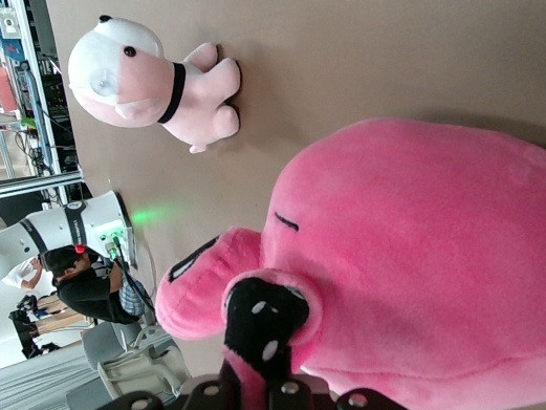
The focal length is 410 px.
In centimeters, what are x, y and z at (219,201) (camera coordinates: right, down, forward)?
(-8.0, -0.5, 61.8)

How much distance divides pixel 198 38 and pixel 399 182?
459mm

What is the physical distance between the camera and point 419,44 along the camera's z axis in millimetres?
273

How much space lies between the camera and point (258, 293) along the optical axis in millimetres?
137

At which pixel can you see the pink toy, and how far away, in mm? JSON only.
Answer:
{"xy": [443, 268], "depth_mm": 155}

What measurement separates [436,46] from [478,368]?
203 millimetres

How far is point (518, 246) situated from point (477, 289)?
0.076 feet

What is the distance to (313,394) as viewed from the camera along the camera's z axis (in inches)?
4.75

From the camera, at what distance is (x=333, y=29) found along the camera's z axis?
33.7 cm

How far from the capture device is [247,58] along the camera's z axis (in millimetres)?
455

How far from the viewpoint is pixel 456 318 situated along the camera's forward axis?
6.05 inches

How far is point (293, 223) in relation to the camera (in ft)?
0.56

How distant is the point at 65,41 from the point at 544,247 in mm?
1525

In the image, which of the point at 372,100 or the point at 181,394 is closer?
the point at 181,394

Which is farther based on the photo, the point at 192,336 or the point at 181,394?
the point at 192,336

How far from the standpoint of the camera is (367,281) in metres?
0.16

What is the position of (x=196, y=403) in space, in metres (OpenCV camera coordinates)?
(-0.021, 0.054, 0.111)

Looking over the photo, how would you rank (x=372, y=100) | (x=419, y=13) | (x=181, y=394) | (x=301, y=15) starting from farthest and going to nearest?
(x=301, y=15) > (x=372, y=100) > (x=419, y=13) > (x=181, y=394)
